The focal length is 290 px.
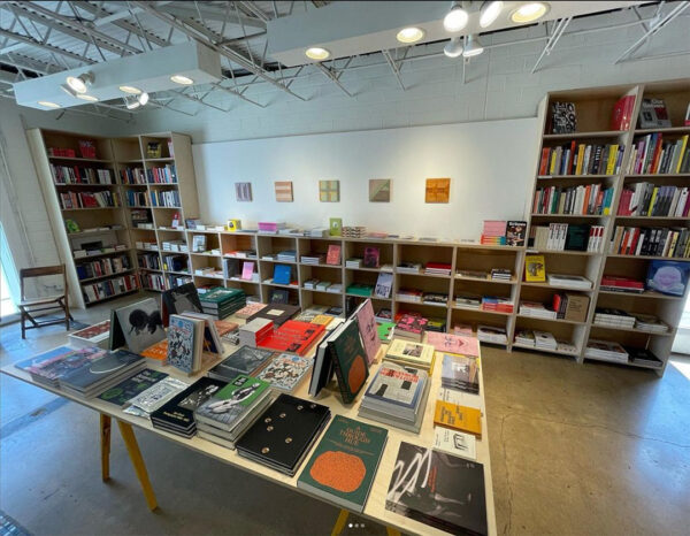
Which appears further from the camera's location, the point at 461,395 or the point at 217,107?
the point at 217,107

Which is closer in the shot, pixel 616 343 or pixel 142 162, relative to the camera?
pixel 616 343

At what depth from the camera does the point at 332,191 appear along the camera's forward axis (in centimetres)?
367

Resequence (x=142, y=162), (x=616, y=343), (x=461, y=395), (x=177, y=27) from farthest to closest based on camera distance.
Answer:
1. (x=142, y=162)
2. (x=616, y=343)
3. (x=177, y=27)
4. (x=461, y=395)

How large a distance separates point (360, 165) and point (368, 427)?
2.95 m

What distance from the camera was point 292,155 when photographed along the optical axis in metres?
3.78

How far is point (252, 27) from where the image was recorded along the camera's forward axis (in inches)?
103

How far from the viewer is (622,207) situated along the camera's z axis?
102 inches

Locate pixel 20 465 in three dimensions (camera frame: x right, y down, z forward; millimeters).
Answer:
(-2223, 1350, 1985)

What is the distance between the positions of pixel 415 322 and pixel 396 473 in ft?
4.16

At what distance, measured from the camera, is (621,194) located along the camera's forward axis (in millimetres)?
2553

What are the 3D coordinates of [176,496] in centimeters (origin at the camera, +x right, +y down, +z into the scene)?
(-101, 138, 175)

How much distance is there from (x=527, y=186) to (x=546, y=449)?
7.66 ft

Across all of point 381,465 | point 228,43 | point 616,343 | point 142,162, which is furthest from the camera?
point 142,162

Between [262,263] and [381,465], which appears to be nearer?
[381,465]

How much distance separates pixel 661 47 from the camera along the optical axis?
97.0 inches

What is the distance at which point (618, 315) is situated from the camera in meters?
2.79

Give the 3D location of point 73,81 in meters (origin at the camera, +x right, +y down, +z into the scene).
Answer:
(-1.92, -1.32, 2.05)

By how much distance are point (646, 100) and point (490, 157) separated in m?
1.20

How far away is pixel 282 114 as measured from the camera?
12.4 ft

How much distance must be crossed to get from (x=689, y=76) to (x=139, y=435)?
5.32 metres

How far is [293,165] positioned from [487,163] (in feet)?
7.55

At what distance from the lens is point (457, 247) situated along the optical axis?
3.13m
